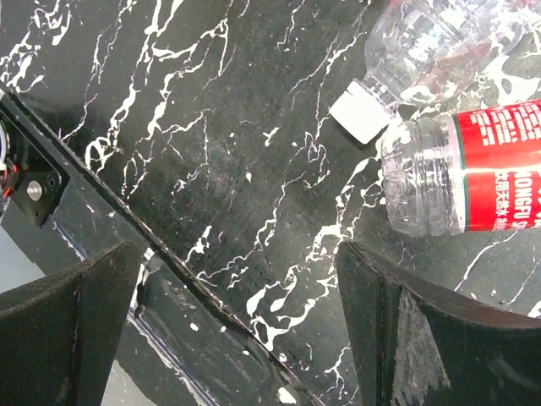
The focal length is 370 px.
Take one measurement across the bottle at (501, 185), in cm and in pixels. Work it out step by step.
Real size ≈ 5.8 cm
Opposite edges: (496, 108), (504, 229)
Size in the image = √((504 − 496)² + (229 − 108)²) = 121 px
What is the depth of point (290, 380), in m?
0.284
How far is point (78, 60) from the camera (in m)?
0.335
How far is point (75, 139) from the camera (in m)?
0.347
